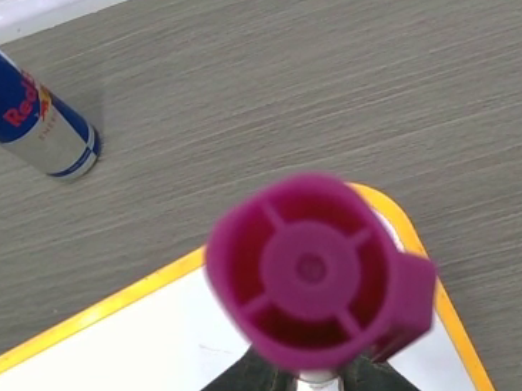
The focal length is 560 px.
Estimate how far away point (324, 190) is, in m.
0.067
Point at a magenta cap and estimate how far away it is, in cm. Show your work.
Location: (308, 271)
Edge pixels: (244, 332), (385, 230)
Apparent span = √((385 − 244)² + (332 − 230)²) = 174 px
Real span ≈ 2.1 cm
Distance = focal length × real span ÷ apparent span = 560 × 2.1 ÷ 174 = 6.8 cm
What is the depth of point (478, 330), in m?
0.330
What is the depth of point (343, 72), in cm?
40.1
